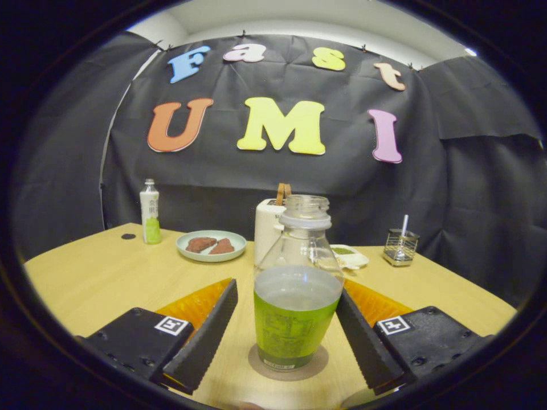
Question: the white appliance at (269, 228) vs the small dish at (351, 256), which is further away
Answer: small dish

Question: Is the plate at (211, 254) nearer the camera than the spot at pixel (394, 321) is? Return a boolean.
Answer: false

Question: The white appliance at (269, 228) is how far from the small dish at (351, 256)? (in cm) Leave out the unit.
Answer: 26.3

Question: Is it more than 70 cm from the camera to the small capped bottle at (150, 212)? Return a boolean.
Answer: false

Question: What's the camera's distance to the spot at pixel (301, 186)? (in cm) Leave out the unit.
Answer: 65.8

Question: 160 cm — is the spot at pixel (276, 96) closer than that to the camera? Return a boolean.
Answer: true

